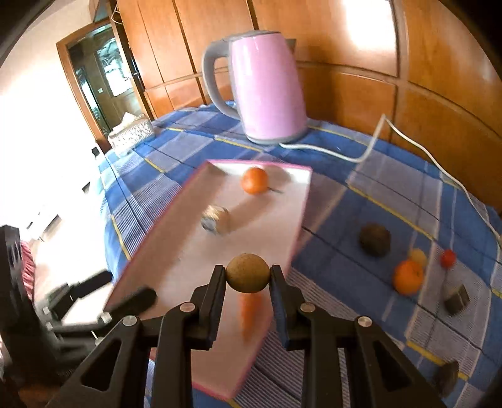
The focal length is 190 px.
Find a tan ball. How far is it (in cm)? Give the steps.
Position in the image: (248, 274)
Endpoints: (226, 272), (270, 274)
Size in the image = sqrt((270 - 226)^2 + (274 - 272)^2) = 44 px
Real size: about 2.6 cm
Distance from the camera = focal length * real size / size in the image = 190 * 2.6 / 44 = 11.2 cm
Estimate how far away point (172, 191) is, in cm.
33.5
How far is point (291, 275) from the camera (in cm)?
19.6
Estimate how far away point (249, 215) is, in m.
0.258
